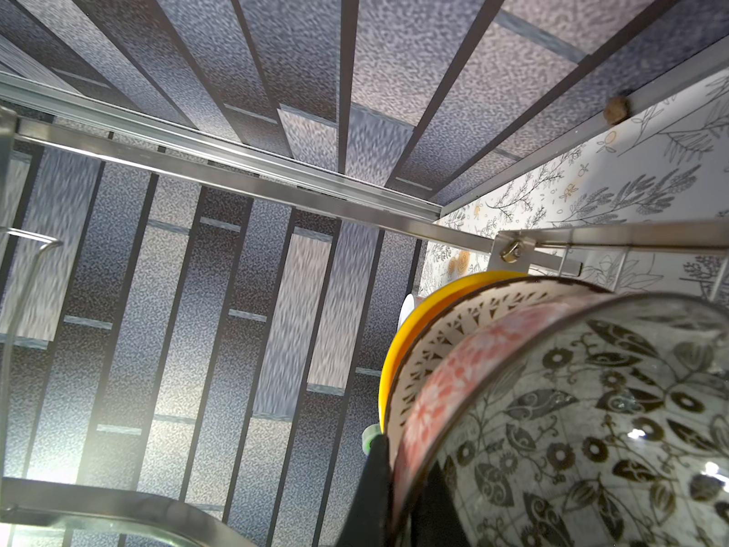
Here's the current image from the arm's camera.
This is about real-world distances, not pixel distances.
Between the spot at x=289, y=33 and the spot at x=79, y=156, the distance is 54.5 cm.
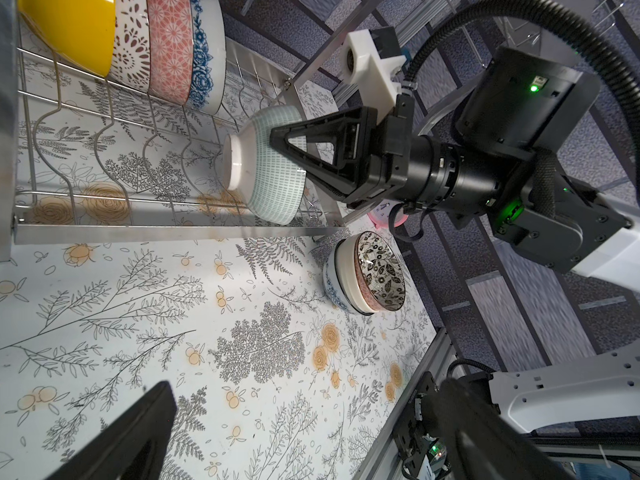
Between the spot at x=214, y=37 and the spot at x=89, y=154, the distance is 16.5 cm.
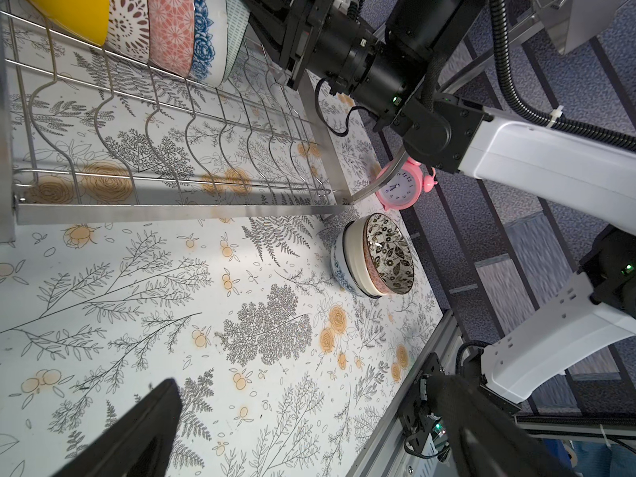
Between the spot at x=441, y=114 and the spot at x=516, y=307, the distance is 62.4 cm.
